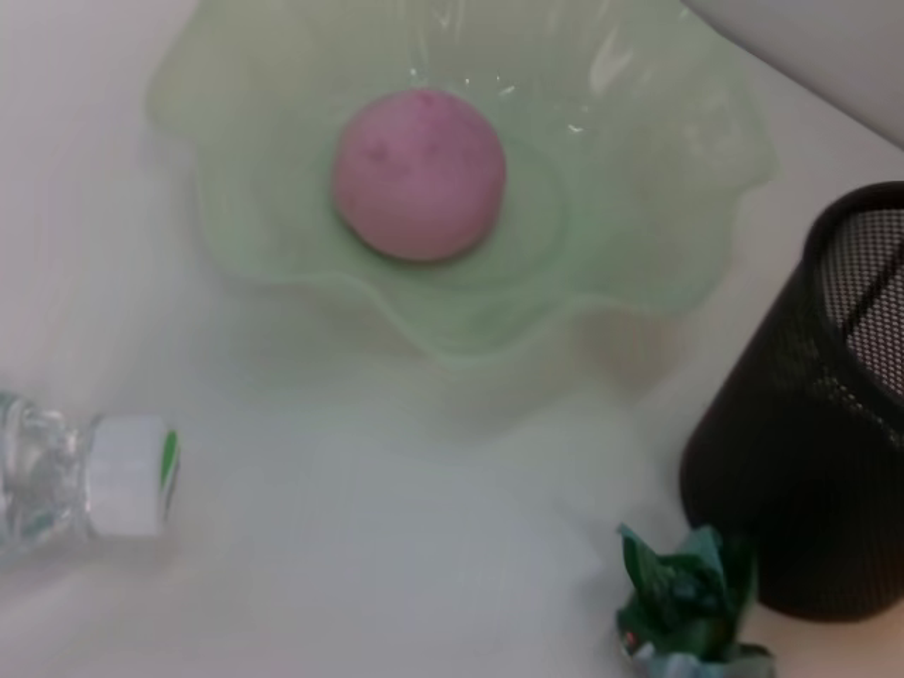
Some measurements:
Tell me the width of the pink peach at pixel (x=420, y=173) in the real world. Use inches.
Around 2.6 in

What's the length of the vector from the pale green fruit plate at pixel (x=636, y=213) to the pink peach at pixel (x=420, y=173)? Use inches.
Around 3.7 in

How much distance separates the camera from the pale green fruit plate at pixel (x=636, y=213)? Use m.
Around 0.344 m

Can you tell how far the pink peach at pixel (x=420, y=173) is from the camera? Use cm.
Around 30.4 cm

